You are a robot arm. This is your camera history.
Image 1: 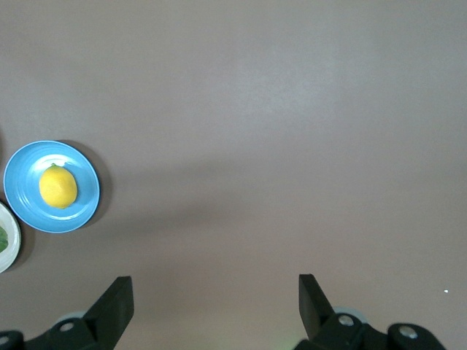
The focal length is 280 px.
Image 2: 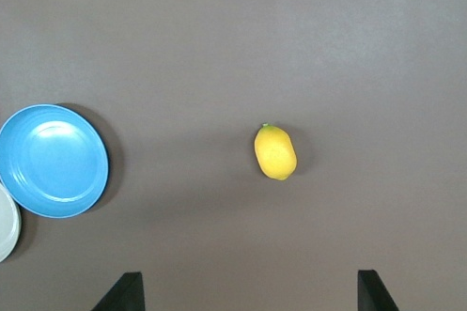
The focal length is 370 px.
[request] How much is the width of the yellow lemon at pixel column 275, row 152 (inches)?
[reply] 2.3 inches
